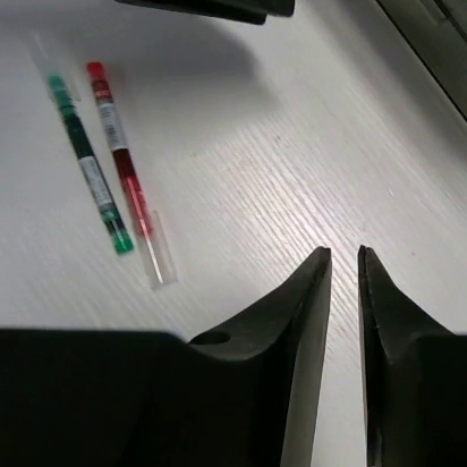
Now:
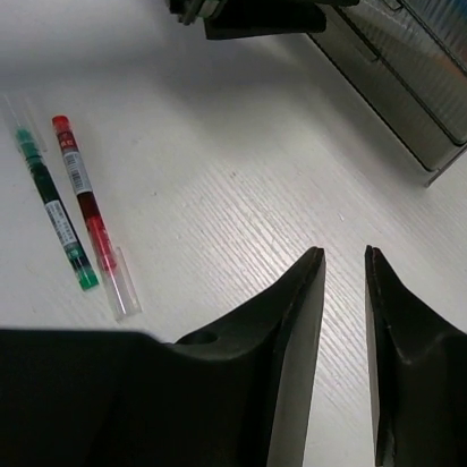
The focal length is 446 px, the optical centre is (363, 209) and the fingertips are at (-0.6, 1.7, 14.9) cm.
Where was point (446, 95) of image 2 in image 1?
out of view
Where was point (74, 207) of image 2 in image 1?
[109, 165]
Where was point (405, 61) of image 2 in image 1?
out of view
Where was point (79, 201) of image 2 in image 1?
[115, 158]
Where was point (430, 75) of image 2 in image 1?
out of view
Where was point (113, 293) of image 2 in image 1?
[149, 260]
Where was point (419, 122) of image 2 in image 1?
out of view
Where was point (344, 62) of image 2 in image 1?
[403, 19]
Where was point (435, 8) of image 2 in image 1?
out of view
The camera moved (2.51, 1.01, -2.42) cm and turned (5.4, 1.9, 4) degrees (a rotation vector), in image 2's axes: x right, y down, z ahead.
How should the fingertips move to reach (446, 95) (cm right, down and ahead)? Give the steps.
Match in image 1: out of view, so can't triangulate
Depth by eye ~ 30.2 cm
Right of the camera = (x - centre x) * depth / focal length = (446 - 363) * 30.2 / 446 = 5.6 cm
Down from the camera = (y - centre y) * depth / focal length = (95 - 209) * 30.2 / 446 = -7.7 cm
Offset = (right, down, depth) - fingertips = (5.6, -7.7, 30.2) - (-0.6, 1.7, 14.9) = (6.2, -9.4, 15.3) cm
If I closed now, would that point be between the fingertips? no
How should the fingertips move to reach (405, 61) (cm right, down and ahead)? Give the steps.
Match in image 1: out of view, so can't triangulate
Depth by eye ~ 31.1 cm
Right of the camera = (x - centre x) * depth / focal length = (405 - 363) * 31.1 / 446 = 2.9 cm
Down from the camera = (y - centre y) * depth / focal length = (61 - 209) * 31.1 / 446 = -10.3 cm
Offset = (right, down, depth) - fingertips = (2.9, -10.3, 31.1) - (-0.6, 1.7, 14.9) = (3.5, -12.0, 16.2) cm
If I closed now, would that point be between the fingertips? no
